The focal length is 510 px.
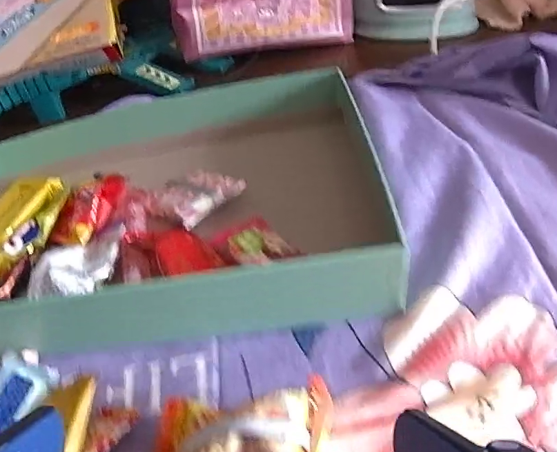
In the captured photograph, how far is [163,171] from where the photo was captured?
0.470m

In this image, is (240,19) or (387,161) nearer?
(387,161)

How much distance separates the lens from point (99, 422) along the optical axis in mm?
274

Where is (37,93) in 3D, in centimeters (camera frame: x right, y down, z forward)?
(-28.9, -17.1, 56.6)

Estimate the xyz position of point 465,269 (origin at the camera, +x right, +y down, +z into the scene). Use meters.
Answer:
(0.126, 0.027, 0.327)

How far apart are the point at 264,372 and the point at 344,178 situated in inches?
7.34

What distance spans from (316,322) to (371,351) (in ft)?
0.131

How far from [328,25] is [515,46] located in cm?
23.5

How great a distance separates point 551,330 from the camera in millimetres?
284

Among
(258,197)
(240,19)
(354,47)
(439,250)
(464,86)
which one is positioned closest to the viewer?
(439,250)

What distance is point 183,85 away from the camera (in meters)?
0.571

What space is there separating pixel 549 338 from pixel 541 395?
0.138 ft

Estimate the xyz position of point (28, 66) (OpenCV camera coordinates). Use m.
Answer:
(-0.284, -0.195, 0.528)

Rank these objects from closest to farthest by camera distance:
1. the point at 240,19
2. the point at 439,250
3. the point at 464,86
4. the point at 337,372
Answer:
the point at 337,372 → the point at 439,250 → the point at 464,86 → the point at 240,19

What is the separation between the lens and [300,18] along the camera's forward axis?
1.909ft

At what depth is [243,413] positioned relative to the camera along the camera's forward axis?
221 millimetres

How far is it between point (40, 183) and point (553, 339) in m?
0.446

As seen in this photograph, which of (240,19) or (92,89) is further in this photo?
(92,89)

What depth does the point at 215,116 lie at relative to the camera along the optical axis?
0.478m

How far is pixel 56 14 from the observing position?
53.5 cm

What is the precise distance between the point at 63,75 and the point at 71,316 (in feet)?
1.238

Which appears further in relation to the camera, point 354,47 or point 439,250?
point 354,47

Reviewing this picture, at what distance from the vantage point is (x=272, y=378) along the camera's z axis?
0.292 metres
